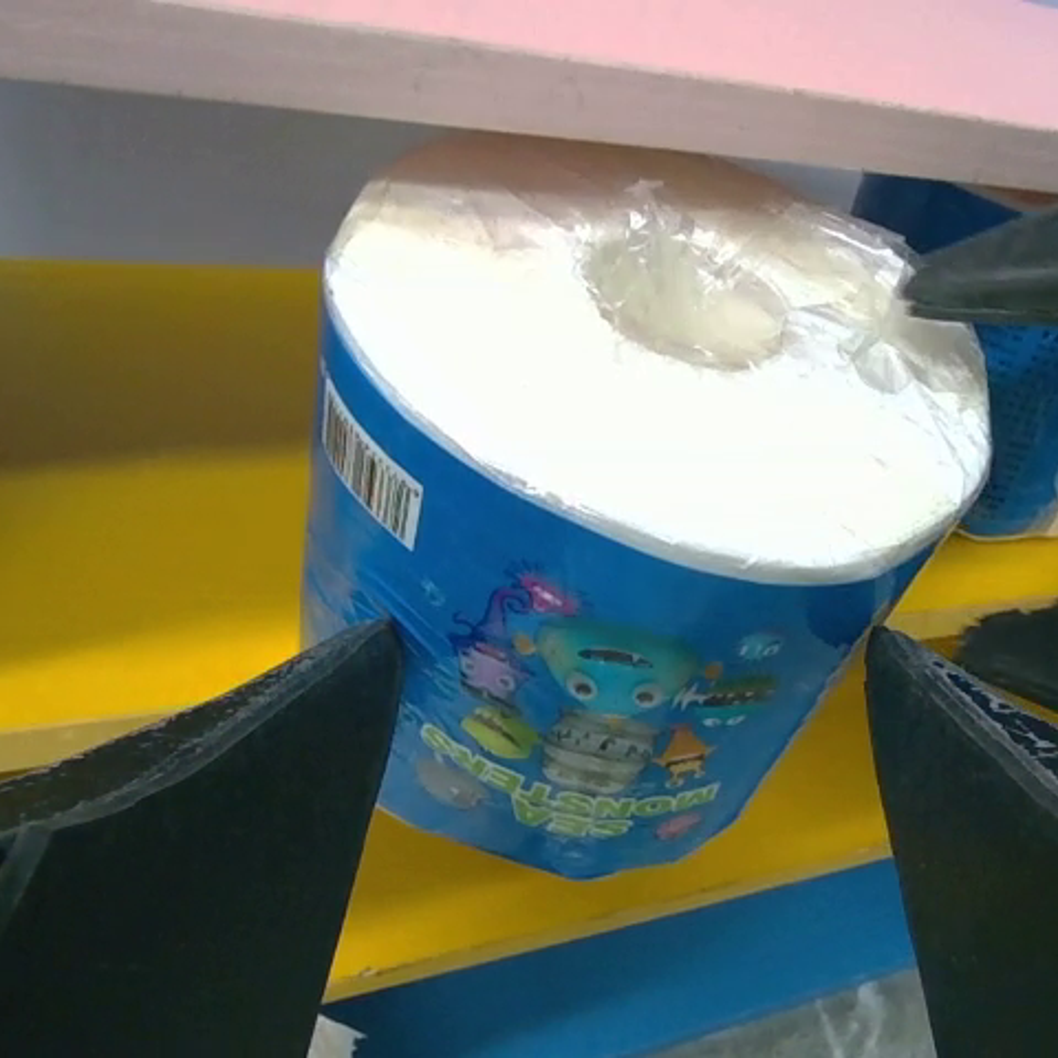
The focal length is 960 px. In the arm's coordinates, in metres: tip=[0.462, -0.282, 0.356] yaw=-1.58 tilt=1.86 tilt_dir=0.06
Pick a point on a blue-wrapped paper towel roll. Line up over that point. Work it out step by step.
Blue-wrapped paper towel roll: pixel (618, 574)
Spot straight below the gripper: (628, 646)
Gap right in the picture ~ -0.006 m
Gap up in the picture ~ -0.020 m (as if seen from straight overhead; perspective puts the point's pixel above the landing spot)
Picture right, in the arm's axes = (cos(yaw), sin(yaw)) = (cos(-1.58), sin(-1.58)) = (-0.009, -1.000)
Picture up, in the arm's axes = (-sin(yaw), cos(yaw)) = (1.000, -0.009)
Move = gap right * picture right + gap up * picture up = -0.006 * (-0.009, -1.000) + (-0.020) * (1.000, -0.009) = (-0.020, 0.006) m
New position = tip + move = (0.462, -0.282) + (-0.020, 0.006) = (0.442, -0.276) m
Distance to move = sqrt((-0.020)**2 + 0.006**2) = 0.021 m
Lined up to begin with (within 0.02 m)? 0.021 >= 0.02, so no
